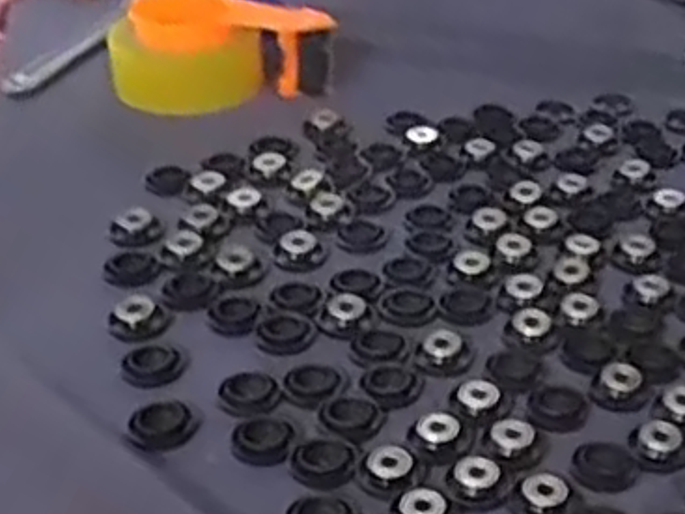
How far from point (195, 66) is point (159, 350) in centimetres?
33.3

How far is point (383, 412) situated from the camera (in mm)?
608

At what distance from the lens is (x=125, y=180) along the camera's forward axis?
0.83 metres

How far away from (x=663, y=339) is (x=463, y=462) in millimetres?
169

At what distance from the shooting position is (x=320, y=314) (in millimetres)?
677

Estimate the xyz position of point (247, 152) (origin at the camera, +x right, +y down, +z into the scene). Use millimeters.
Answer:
(-67, -74, 849)

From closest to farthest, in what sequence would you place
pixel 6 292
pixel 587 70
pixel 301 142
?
1. pixel 6 292
2. pixel 301 142
3. pixel 587 70

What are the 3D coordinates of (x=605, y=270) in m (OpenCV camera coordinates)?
(0.163, 0.008, 0.716)

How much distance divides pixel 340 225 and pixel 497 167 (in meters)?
0.13

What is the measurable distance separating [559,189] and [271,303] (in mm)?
226

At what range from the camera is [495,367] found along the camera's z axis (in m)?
0.64

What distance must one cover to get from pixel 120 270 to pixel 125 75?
0.25 metres

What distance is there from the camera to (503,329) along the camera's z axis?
0.67 metres

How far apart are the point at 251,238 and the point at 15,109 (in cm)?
26.5

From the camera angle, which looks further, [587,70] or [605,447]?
[587,70]

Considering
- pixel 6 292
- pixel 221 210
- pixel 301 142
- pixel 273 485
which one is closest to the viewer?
pixel 273 485

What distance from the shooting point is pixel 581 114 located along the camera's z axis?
901 millimetres

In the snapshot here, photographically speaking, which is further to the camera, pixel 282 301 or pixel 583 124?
pixel 583 124

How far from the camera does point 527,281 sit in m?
0.69

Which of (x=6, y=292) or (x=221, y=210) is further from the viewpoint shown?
(x=221, y=210)

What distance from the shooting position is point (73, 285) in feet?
2.32

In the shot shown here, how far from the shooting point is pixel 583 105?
0.92 meters

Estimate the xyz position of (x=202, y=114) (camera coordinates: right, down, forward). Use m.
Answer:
(-0.106, -0.108, 0.917)
